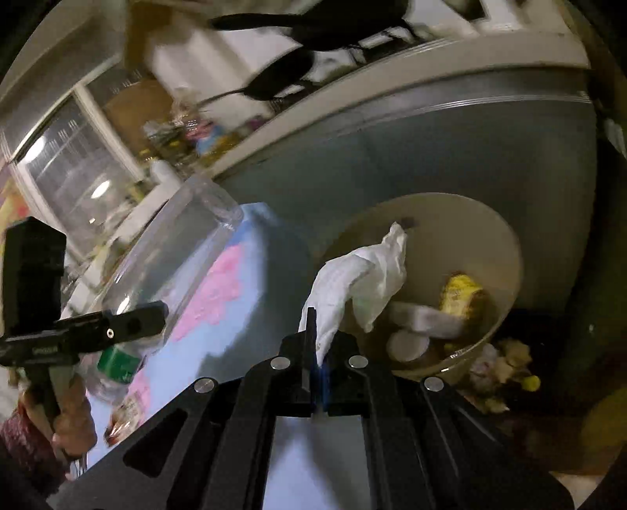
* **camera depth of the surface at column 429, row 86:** 23cm.
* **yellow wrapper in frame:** Y.
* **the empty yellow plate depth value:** Empty yellow plate not found.
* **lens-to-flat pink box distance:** Not in this picture.
